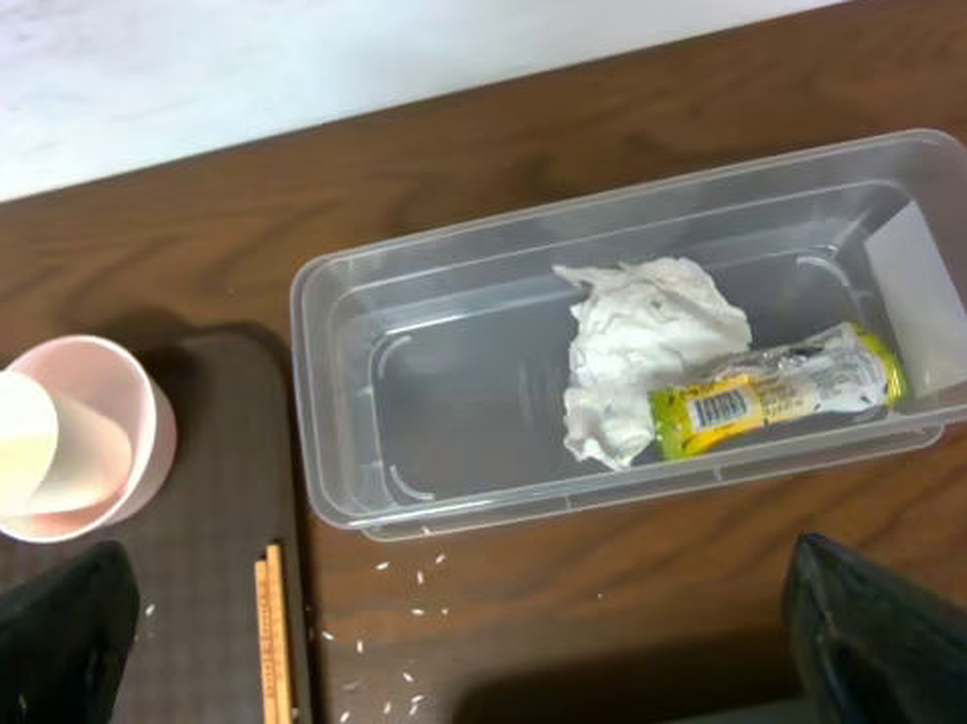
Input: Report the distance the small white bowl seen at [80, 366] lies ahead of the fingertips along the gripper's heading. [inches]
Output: About 11.3 inches
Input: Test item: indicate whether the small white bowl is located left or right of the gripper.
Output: Left
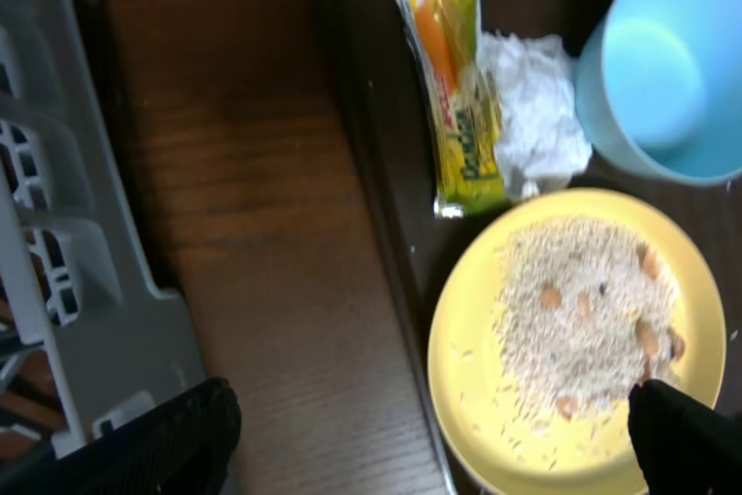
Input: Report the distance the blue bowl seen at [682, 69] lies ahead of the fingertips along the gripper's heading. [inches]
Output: About 9.1 inches
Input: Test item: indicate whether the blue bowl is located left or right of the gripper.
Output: Right
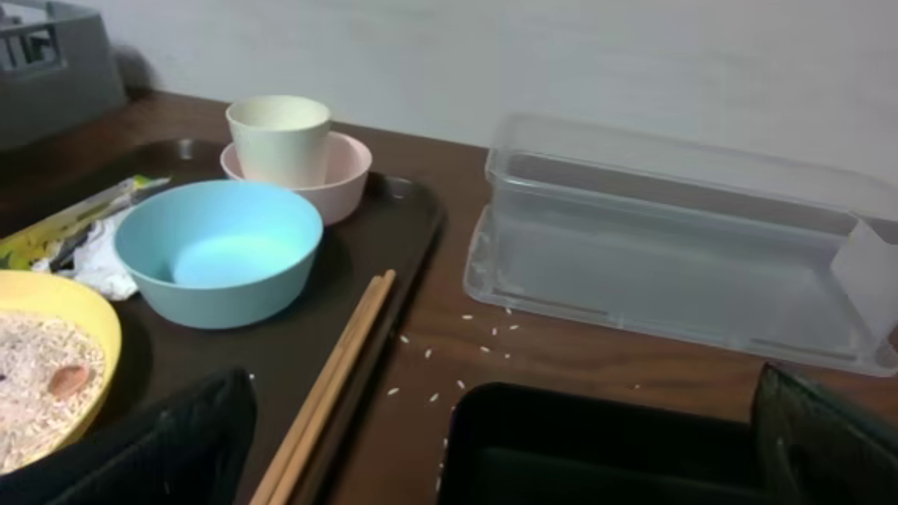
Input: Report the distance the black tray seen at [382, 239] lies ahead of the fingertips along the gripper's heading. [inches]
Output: About 11.9 inches
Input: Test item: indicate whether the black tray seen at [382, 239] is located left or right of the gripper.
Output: Left
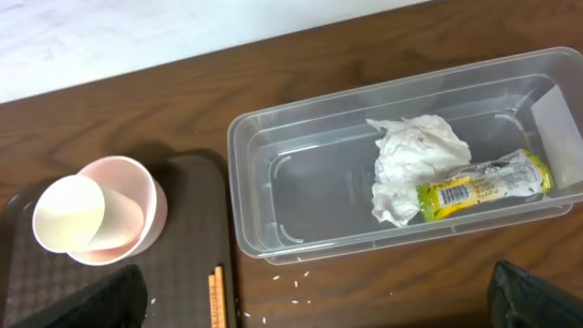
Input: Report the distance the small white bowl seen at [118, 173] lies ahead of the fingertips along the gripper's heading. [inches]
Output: About 11.3 inches
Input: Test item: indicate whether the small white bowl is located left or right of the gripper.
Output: Left
